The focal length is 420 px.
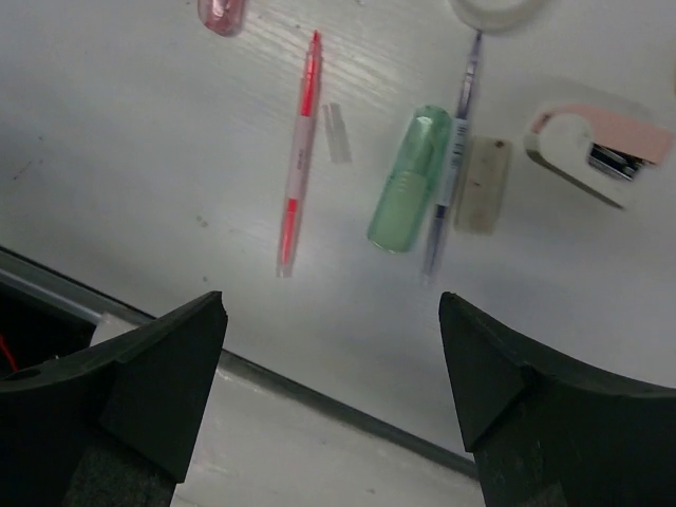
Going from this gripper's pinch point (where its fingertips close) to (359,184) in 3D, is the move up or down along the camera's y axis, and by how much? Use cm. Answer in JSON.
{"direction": "up", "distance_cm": 5.9}

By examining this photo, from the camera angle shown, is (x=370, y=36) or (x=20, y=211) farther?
(x=20, y=211)

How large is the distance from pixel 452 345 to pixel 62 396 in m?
0.105

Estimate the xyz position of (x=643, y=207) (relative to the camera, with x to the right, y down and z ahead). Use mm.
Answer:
(167, -24, 231)

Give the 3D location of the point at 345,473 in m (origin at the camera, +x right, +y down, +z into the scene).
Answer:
(-0.001, 0.166, 0.306)

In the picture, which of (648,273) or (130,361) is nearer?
(130,361)

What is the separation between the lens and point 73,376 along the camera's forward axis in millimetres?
74

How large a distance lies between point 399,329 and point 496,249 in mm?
80

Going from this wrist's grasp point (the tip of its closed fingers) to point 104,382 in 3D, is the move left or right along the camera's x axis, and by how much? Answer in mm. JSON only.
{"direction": "left", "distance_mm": 39}

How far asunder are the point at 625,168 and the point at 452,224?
9.2 cm

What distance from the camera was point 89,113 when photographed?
25.7 centimetres

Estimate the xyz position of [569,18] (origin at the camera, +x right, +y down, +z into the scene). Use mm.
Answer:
(114, -119, 209)

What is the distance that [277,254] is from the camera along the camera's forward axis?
26.8 centimetres

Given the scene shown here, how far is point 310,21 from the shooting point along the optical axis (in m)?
0.226

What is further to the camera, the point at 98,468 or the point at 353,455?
the point at 353,455

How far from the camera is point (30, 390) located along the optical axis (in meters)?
0.063

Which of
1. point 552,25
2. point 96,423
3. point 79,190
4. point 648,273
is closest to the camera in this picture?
point 96,423

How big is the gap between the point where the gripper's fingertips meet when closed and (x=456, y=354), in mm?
47

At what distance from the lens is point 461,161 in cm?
23.1

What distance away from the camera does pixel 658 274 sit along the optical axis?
24.1cm

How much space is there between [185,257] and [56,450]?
0.224 metres

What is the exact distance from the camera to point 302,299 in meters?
0.276

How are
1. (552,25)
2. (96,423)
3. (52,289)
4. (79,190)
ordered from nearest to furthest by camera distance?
(96,423) < (552,25) < (79,190) < (52,289)

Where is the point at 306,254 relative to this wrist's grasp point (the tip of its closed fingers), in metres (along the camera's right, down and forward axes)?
(-0.020, -0.017, 0.117)

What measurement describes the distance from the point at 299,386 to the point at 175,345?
0.204 m

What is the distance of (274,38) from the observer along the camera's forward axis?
230mm

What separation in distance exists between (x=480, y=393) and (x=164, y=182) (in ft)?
0.763
